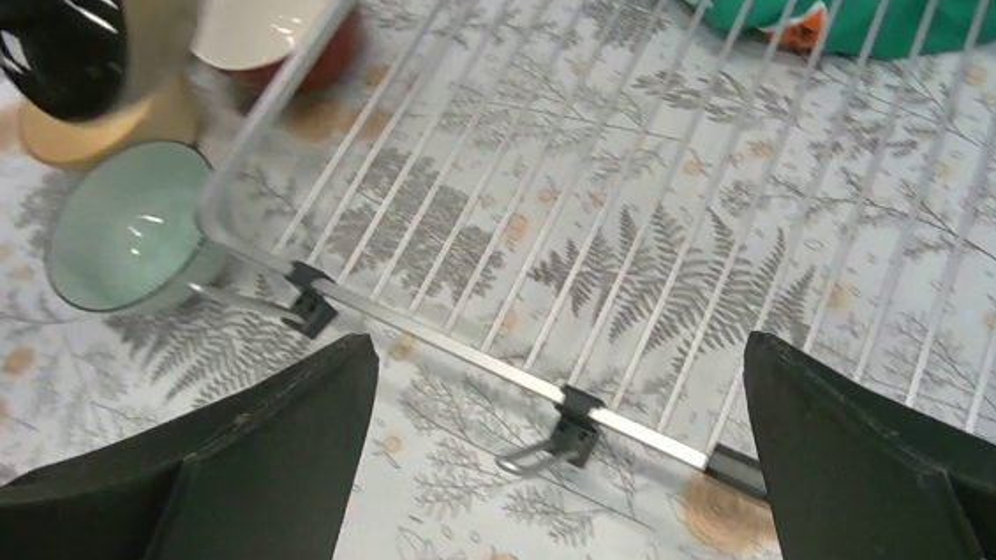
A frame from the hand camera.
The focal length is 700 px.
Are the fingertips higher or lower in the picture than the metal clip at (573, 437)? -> higher
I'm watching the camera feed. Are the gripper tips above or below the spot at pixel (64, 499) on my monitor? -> above
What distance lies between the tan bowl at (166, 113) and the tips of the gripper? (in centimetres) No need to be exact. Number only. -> 40
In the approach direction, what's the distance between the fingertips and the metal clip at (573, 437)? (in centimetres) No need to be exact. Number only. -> 6
